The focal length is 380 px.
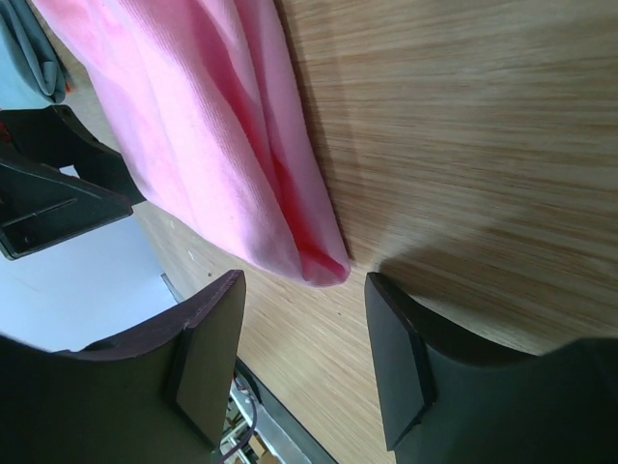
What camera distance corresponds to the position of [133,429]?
0.202ft

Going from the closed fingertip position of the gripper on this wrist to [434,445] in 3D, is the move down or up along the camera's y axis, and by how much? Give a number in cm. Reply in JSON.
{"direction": "down", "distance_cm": 2.4}

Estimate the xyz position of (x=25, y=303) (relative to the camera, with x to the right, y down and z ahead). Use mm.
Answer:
(-548, 137, 719)

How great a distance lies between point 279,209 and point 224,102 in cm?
4.0

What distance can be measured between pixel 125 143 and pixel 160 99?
144mm

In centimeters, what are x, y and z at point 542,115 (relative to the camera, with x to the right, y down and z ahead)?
(4.4, -2.2, 7.1)

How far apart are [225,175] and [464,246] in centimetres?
7.9

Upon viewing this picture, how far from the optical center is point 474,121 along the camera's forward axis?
0.272 ft

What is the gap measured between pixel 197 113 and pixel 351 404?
0.736ft

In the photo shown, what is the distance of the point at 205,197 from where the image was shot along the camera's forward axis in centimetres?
15.2

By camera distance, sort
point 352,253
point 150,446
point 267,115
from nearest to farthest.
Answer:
1. point 150,446
2. point 267,115
3. point 352,253

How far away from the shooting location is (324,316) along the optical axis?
21.5 centimetres

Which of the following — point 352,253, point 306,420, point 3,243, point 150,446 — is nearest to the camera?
point 150,446

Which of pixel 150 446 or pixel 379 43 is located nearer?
pixel 150 446

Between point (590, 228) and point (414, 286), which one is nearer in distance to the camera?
point (590, 228)

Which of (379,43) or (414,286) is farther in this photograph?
(414,286)

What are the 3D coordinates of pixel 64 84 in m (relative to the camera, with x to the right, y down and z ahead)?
(-0.295, -0.176, 0.449)

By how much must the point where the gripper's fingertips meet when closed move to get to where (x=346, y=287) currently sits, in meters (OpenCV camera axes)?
(0.019, 0.008, 0.026)

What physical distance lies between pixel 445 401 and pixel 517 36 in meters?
0.065

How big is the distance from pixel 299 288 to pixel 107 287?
2.407 ft

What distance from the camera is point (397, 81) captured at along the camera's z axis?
9.3 cm

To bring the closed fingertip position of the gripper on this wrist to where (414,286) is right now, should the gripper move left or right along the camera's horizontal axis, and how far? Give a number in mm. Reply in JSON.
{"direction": "right", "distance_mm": 39}

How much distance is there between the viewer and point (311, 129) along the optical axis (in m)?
0.132

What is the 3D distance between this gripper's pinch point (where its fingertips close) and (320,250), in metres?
0.012

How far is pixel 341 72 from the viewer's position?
10.7 cm

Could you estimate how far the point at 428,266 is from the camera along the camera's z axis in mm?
122

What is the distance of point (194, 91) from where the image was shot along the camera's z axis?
0.116 m
